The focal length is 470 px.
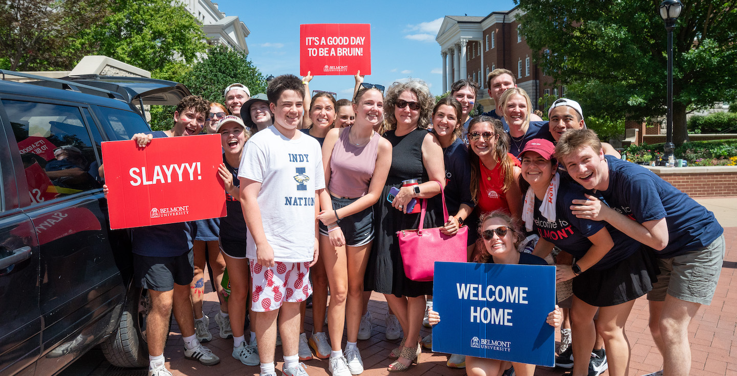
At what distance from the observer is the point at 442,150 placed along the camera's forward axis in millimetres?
3703

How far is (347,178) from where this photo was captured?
3.63 metres

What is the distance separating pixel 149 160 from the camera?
10.6 feet

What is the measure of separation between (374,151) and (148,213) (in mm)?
1652

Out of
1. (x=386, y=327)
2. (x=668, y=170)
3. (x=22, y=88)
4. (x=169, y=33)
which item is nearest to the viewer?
(x=22, y=88)

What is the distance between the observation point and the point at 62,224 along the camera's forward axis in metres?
2.53

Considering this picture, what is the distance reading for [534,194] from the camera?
3227 millimetres

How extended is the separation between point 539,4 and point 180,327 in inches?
794

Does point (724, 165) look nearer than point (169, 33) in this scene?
Yes

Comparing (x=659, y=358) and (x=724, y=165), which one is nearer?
(x=659, y=358)

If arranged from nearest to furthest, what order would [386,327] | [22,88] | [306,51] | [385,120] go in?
[22,88], [385,120], [386,327], [306,51]

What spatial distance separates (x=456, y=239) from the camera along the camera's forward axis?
11.5 feet

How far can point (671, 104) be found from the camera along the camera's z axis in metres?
13.4

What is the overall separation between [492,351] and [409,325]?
88 cm

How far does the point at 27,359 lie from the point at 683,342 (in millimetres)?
3677

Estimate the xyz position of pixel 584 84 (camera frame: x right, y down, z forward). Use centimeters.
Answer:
(996, -481, 2166)

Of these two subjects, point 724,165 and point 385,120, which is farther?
point 724,165

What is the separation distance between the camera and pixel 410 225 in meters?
3.67

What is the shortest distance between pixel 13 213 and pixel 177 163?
115 cm

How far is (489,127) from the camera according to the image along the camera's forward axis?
346cm

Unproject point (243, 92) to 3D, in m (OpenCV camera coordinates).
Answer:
(-1.30, -1.00, 4.88)

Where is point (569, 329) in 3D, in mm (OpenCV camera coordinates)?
(1718, 1215, 4012)

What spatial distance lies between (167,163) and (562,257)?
2.88 metres
